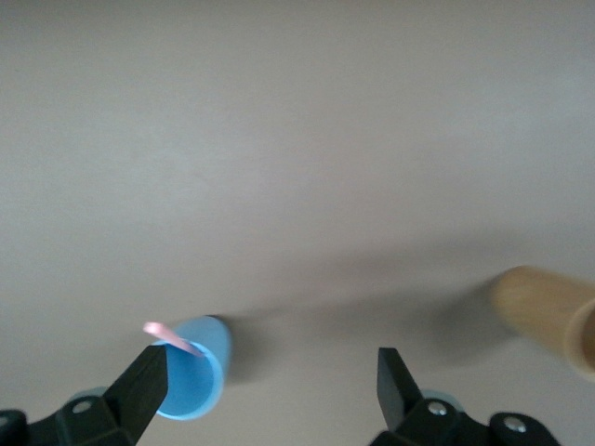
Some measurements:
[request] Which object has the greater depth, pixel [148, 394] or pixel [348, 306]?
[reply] pixel [348, 306]
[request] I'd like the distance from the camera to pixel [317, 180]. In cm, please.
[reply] 42.3 cm
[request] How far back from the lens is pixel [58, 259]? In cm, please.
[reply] 43.2 cm
